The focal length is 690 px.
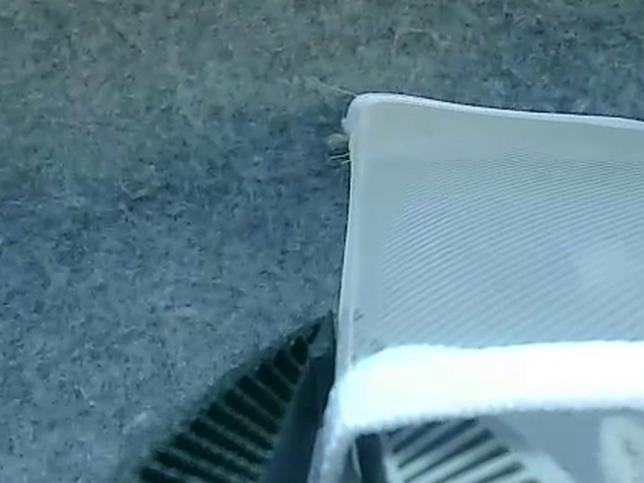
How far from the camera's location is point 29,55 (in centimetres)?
30.6

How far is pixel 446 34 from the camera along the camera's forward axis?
29.6 centimetres

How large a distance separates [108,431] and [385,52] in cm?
19.0

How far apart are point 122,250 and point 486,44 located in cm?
17.5

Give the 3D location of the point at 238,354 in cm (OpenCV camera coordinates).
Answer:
(-3.2, 4.4, 26.9)

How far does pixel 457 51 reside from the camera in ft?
0.963

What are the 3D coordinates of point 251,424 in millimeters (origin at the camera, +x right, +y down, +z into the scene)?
(-10, 26, 101)

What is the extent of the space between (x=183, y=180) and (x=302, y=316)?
0.075 meters

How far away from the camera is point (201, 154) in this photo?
29.0cm

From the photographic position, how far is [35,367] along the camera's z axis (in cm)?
27.3

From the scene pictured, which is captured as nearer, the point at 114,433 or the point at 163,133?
the point at 114,433

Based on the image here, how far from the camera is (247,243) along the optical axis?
0.279 m

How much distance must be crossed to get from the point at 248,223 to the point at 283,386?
0.174 meters

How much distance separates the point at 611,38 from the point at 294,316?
0.589 feet

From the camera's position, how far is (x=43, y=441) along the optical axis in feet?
0.873

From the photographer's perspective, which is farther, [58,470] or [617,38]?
[617,38]

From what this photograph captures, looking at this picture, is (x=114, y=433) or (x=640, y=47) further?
(x=640, y=47)

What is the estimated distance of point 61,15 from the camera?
1.016ft

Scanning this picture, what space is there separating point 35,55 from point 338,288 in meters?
0.168

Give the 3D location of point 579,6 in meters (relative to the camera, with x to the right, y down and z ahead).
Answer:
(0.112, -0.102, 0.295)

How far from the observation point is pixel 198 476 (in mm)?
90
